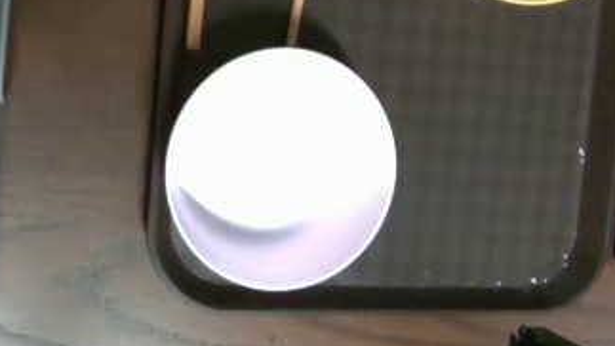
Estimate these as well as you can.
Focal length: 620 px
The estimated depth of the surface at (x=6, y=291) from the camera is 0.31 m.
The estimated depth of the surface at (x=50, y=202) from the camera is 0.31 m.
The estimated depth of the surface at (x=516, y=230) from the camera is 0.42 m.
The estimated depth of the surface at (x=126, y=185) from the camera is 0.32 m.
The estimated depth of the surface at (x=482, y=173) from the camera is 0.41 m.
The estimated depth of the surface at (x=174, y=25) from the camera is 0.32 m.
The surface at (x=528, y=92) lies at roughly 0.41 m from the camera.
